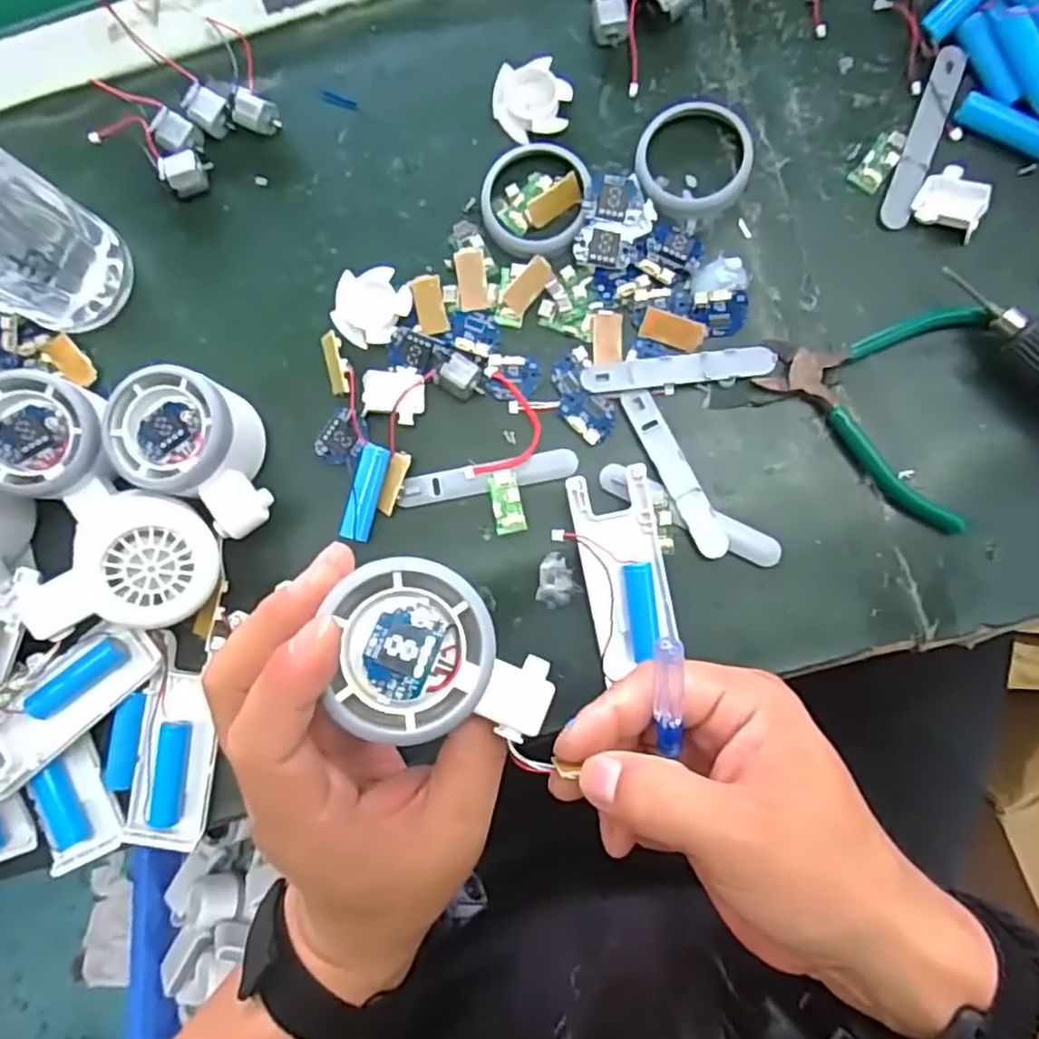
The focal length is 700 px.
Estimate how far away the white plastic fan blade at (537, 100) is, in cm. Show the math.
Edge pixels: (527, 62), (527, 144)
Real size ≈ 4.3 cm
Size in pixels = 144 - 62 = 82 px
Depth = focal length × real size / size in pixels = 700 × 4.3 / 82 = 36.7 cm
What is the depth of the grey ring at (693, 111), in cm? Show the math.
Edge pixels: (695, 99), (695, 220)
Real size ≈ 6.2 cm
Size in pixels = 220 - 99 = 121 px
Depth = focal length × real size / size in pixels = 700 × 6.2 / 121 = 35.9 cm
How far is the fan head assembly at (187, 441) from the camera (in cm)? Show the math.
Edge pixels: (107, 401), (273, 498)
Real size ≈ 9.6 cm
Size in pixels = √((273 - 107)² + (498 - 401)²) = 192 px
Depth = focal length × real size / size in pixels = 700 × 9.6 / 192 = 35.0 cm
